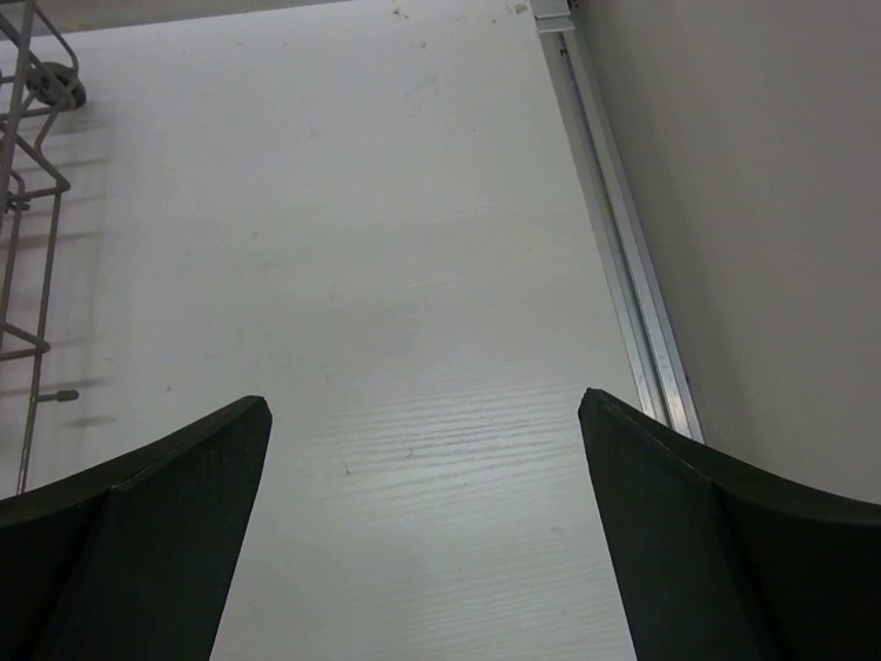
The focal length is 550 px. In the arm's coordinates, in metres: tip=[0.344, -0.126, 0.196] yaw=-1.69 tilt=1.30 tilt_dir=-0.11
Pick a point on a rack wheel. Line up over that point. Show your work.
Rack wheel: pixel (37, 83)
Where the gripper would land: (441, 496)
Gap right in the picture: about -0.288 m
Gap up in the picture: about 0.284 m
Picture right, in the arm's axes = (cos(yaw), sin(yaw)) = (cos(-1.69), sin(-1.69)) = (-0.119, -0.993)
Picture up, in the arm's axes = (-sin(yaw), cos(yaw)) = (0.993, -0.119)
Move = gap right * picture right + gap up * picture up = -0.288 * (-0.119, -0.993) + 0.284 * (0.993, -0.119) = (0.316, 0.252) m
Goal = tip + move = (0.344, -0.126) + (0.316, 0.252) = (0.660, 0.126) m
Length of the move = sqrt(0.316^2 + 0.252^2) = 0.404 m
Lined up before the move (within 0.02 m)? 0.404 >= 0.02, so no
